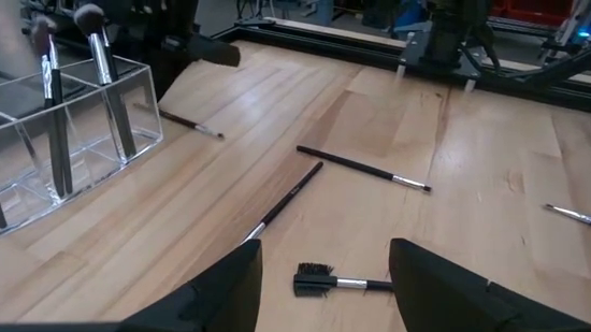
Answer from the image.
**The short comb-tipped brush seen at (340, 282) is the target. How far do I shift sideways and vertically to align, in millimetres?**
right 19 millimetres; down 83 millimetres

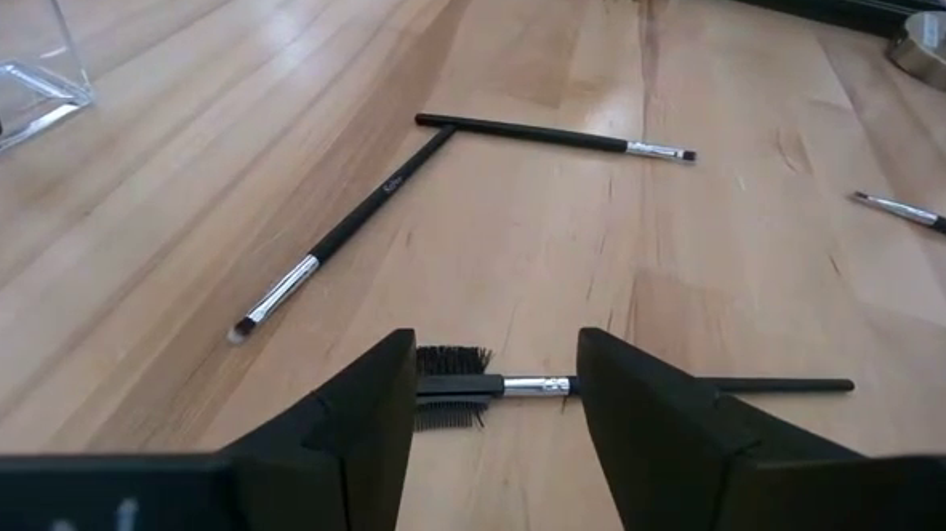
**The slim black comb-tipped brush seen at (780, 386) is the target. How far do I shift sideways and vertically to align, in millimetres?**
right 100 millimetres; down 43 millimetres

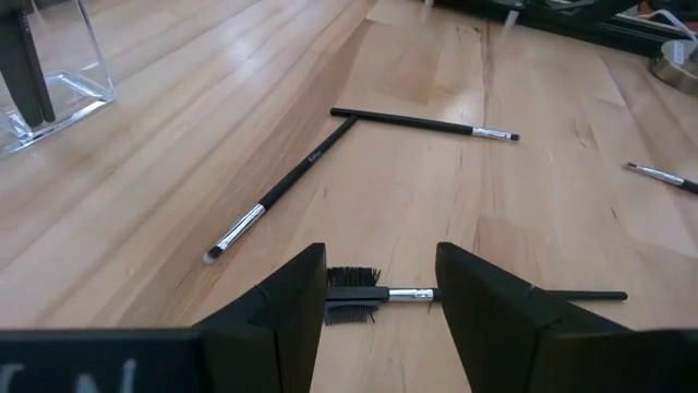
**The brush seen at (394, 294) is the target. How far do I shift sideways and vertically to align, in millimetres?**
right 9 millimetres; down 40 millimetres

